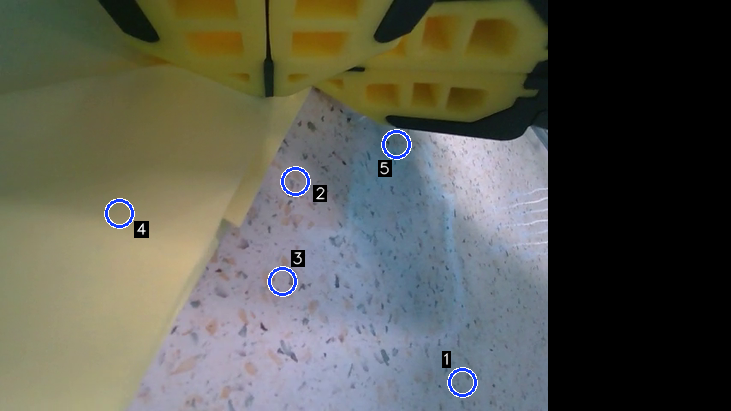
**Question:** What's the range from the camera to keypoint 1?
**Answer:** 12.9 centimetres

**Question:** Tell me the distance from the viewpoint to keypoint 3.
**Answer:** 8.2 centimetres

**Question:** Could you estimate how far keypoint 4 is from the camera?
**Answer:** 5.7 centimetres

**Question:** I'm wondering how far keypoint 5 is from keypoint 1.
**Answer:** 9.8 centimetres

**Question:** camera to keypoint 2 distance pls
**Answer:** 9.5 centimetres

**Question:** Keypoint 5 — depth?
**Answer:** 14.3 centimetres

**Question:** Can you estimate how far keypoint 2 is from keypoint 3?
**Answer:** 2.9 centimetres

